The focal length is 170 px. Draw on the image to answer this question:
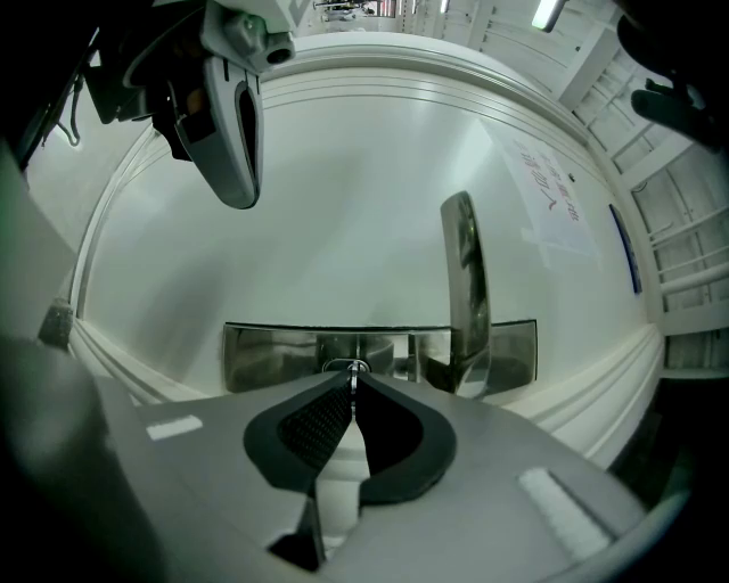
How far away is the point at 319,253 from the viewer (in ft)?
0.54

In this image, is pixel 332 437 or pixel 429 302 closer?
pixel 332 437

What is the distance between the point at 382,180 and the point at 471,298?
0.17 metres

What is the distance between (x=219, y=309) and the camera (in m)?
0.15

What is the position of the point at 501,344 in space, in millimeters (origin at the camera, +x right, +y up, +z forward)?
(137, -57, 137)

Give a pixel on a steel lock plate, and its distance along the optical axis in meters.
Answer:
(268, 355), 0.134 meters

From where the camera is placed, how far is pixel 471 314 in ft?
0.28

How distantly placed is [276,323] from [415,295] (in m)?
0.13

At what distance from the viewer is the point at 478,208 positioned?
0.17m

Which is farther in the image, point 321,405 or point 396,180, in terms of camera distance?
point 396,180

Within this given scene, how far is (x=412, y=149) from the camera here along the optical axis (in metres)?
0.20

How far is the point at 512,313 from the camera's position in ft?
0.48

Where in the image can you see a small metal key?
(353,375)

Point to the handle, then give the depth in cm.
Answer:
(463, 285), 9.0 cm

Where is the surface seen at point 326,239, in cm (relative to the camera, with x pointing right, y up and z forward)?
(-3.6, 4.7, 16.7)

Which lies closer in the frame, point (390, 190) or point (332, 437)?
point (332, 437)

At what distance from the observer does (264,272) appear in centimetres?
16.0

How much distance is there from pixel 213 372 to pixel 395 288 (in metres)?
0.21

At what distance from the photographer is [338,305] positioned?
15.2 cm

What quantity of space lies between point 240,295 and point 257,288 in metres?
0.02
